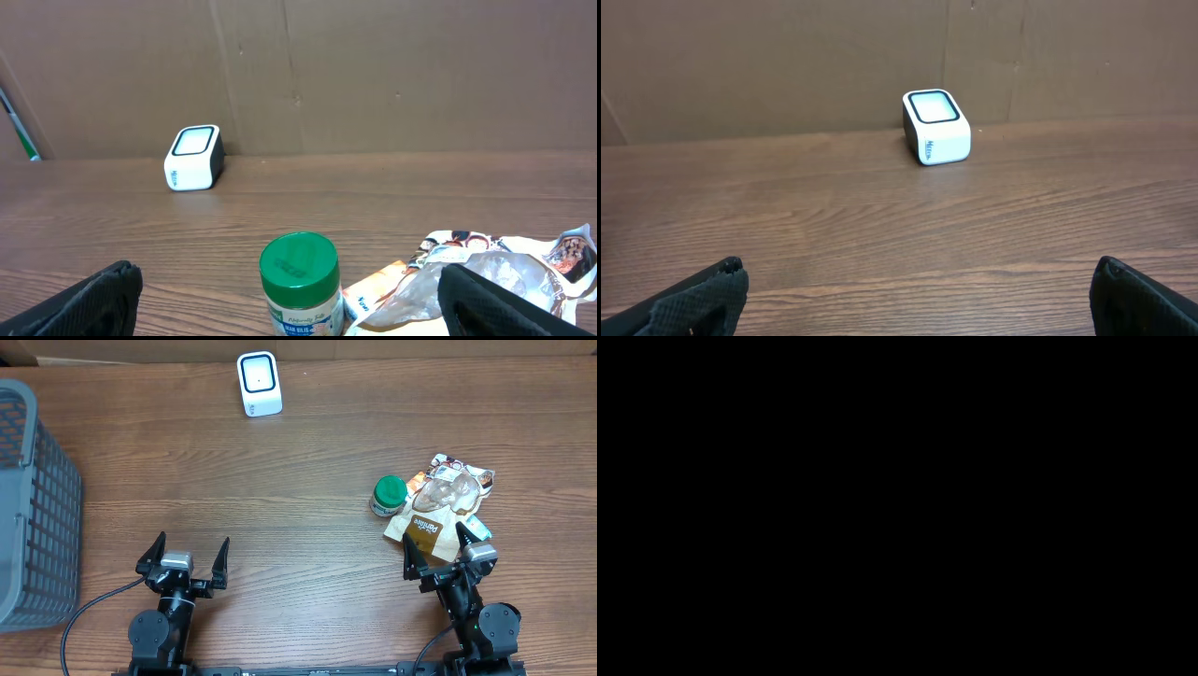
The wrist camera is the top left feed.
- Checking: how far is the green lid at pixel (x=298, y=279) from my camera right now, in cm? No need to be exact. Digits only.
= 23
- Is the white barcode scanner at pixel (x=194, y=156) small enough across to fit a 20 centimetres opening?
= Yes.
- In the real world, how wide is the green lid at pixel (x=298, y=279), in cm? No need to be exact. Digits only.
= 6
